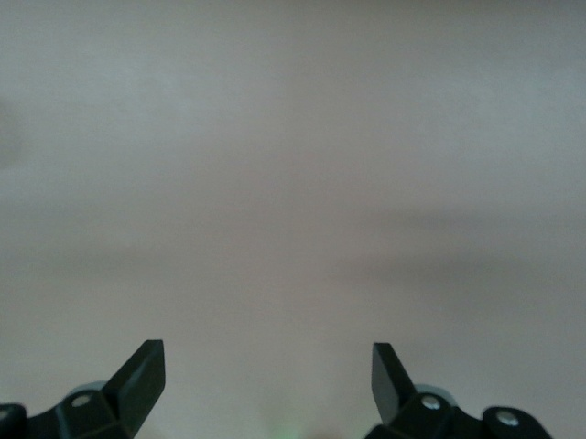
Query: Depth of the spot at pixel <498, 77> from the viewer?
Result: It's about 53.7 cm away.
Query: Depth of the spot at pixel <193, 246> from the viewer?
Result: It's about 61.0 cm away.
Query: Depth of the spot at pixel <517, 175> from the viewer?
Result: It's about 57.0 cm away.
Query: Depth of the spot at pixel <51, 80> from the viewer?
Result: It's about 55.2 cm away.
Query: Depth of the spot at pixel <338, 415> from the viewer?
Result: It's about 68.5 cm away.
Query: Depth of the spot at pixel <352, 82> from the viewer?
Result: It's about 54.3 cm away.
